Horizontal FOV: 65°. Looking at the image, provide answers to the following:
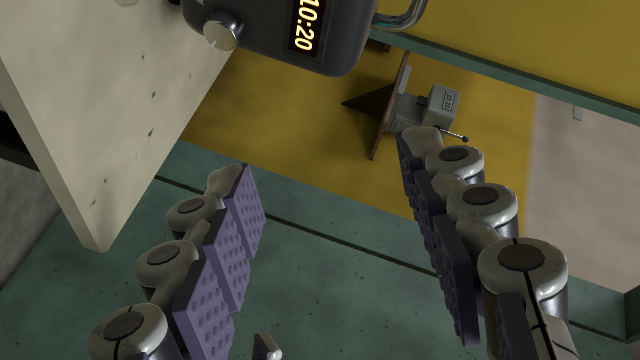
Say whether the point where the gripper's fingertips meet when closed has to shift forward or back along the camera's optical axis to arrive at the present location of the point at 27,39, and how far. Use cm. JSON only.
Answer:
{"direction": "forward", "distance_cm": 10.9}

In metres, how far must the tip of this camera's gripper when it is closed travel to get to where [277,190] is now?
1.854

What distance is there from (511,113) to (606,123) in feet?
1.866

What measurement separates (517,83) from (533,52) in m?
0.076

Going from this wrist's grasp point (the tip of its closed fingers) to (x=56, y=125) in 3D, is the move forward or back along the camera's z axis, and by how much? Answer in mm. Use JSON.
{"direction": "forward", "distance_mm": 157}

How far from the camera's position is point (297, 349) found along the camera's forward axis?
1.613m

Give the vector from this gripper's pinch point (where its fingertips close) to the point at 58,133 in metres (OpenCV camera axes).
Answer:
(-0.163, -0.036, 0.162)

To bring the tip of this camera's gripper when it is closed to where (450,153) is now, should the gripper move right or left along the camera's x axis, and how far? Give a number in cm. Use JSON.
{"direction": "right", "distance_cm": 3.2}

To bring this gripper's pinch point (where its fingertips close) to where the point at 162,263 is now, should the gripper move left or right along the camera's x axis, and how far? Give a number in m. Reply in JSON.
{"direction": "left", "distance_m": 0.038}

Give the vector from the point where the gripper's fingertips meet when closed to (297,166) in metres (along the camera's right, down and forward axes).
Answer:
(-0.110, -0.072, 2.264)

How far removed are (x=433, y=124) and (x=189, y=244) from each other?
2415 mm

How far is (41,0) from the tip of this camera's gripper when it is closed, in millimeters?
206

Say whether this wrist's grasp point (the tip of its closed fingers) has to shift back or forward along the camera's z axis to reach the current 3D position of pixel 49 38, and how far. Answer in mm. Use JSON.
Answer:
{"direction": "forward", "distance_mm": 125}

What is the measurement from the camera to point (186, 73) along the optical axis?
0.479 m

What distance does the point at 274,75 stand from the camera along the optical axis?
106.93 inches

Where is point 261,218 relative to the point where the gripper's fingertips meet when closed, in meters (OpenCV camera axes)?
(-0.022, 0.005, 0.018)

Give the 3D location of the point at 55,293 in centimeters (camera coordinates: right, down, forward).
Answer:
(-83.5, 35.8, 159.9)

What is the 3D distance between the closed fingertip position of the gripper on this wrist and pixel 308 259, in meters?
1.674

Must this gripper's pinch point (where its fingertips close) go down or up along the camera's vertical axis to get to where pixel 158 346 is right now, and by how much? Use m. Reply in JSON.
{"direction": "down", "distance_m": 0.024}

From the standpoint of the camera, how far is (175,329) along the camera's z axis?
0.360ft
